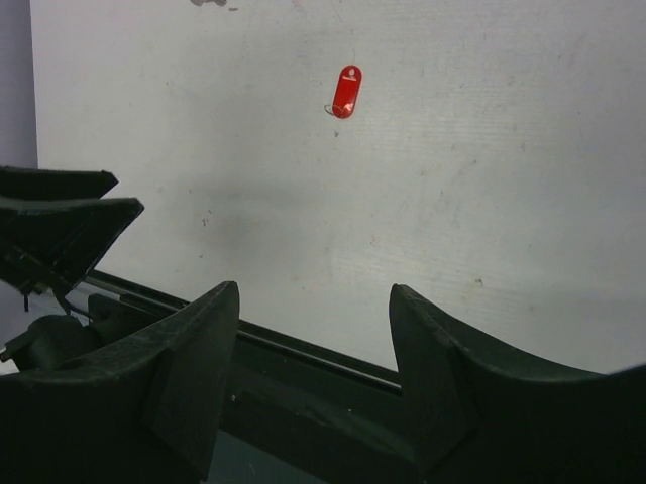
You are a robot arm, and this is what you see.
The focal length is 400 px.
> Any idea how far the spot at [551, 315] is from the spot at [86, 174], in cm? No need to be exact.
around 40 cm
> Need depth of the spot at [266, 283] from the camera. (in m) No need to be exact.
around 0.45 m
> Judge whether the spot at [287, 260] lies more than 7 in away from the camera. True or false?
true
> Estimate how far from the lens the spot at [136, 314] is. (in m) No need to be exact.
around 0.56 m
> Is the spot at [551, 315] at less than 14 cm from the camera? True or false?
false
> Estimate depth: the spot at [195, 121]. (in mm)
around 470 mm
